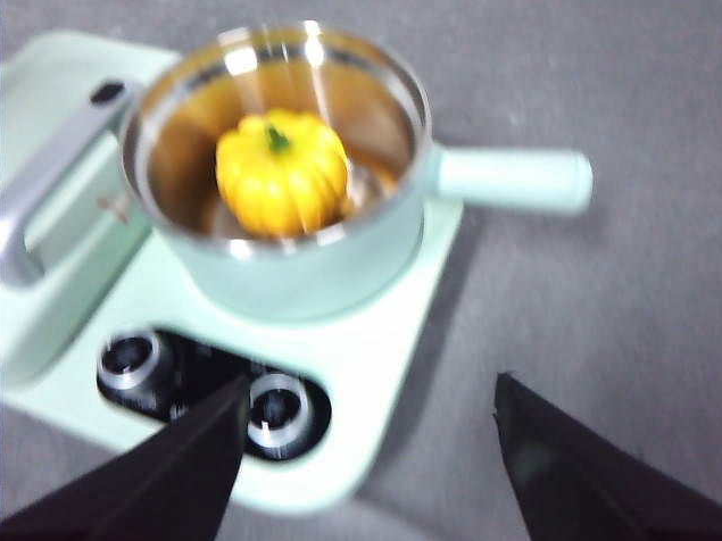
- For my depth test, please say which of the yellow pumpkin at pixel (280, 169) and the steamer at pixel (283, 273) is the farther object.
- the yellow pumpkin
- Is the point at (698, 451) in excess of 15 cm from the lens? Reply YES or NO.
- YES
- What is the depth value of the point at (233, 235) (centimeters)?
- 31.9 cm
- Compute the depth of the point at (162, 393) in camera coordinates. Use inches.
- 10.9 in
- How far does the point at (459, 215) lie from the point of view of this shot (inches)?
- 13.1 in
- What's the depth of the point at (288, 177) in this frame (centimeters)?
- 29.0 cm
